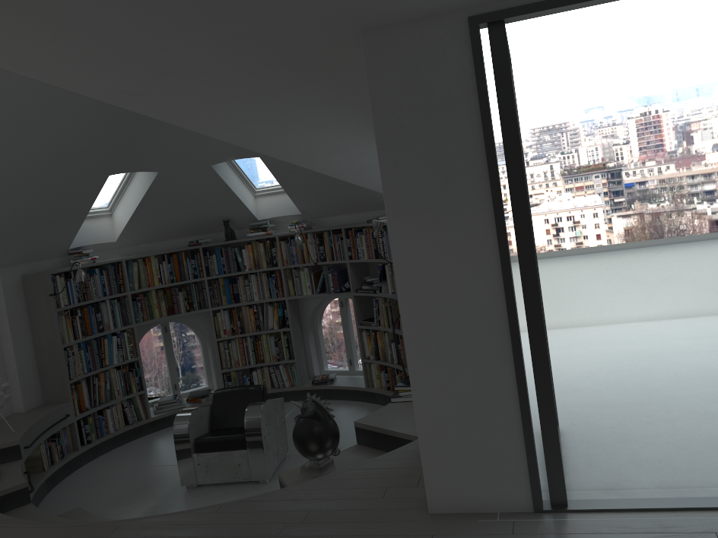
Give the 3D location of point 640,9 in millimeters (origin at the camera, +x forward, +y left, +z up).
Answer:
(17495, -7375, 6815)

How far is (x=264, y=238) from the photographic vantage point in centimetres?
820

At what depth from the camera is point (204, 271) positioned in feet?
26.6

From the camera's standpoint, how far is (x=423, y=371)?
3404 mm

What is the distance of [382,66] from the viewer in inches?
128

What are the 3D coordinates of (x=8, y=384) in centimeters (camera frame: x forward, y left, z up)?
(612, 317, -105)

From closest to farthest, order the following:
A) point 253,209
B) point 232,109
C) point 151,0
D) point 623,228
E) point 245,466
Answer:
point 151,0, point 232,109, point 245,466, point 253,209, point 623,228

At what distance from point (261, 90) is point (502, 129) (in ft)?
4.56

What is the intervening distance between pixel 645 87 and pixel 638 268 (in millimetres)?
12920

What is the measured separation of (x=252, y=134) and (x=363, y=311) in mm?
3872

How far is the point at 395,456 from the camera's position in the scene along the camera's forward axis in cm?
431

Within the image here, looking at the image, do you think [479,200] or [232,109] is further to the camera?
[232,109]

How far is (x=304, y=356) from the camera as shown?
27.8 ft

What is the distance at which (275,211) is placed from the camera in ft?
27.0

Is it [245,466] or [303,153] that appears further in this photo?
[245,466]

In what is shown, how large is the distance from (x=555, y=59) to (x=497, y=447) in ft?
57.3

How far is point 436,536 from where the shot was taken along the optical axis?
327cm

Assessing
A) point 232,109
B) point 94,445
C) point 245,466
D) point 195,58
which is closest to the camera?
point 195,58

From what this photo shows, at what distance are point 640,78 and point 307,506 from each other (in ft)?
56.6

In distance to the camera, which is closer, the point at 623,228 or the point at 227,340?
the point at 227,340

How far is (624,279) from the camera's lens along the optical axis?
6.84m

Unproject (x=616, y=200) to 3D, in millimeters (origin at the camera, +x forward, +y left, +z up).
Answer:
(18630, -7110, 1905)

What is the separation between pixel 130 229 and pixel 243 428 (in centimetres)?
287
